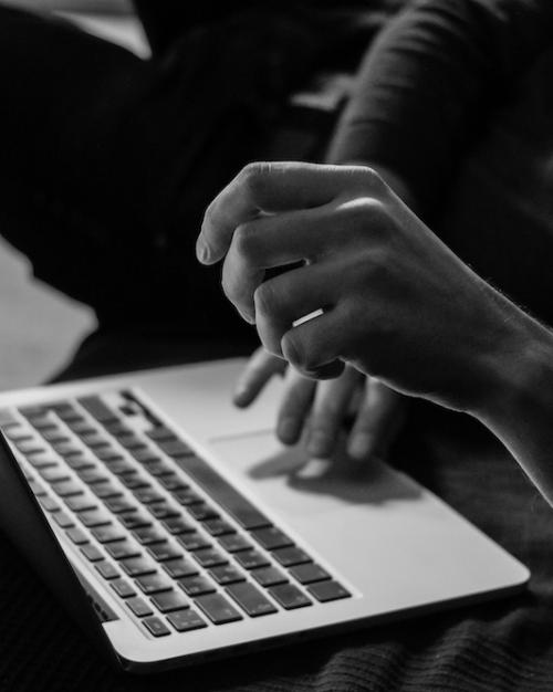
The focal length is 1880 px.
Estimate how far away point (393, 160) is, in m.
1.257
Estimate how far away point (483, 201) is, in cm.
123.1
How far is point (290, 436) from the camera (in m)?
1.108
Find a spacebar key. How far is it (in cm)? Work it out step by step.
Location: (222, 492)
Opposite edges: (177, 457), (262, 526)
Size in pixels = √((262 − 177)² + (526 − 457)²) = 109 px
Real size ≈ 6.1 cm
Depth = focal length × real size ÷ size in pixels = 1880 × 6.1 ÷ 109 = 105.2 cm
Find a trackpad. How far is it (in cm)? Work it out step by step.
Location: (310, 476)
Opposite edges: (210, 446), (416, 496)
Size in pixels = √((416 − 210)² + (496 − 446)²) = 212 px
Real size ≈ 12.2 cm
Depth = focal length × real size ÷ size in pixels = 1880 × 12.2 ÷ 212 = 108.2 cm
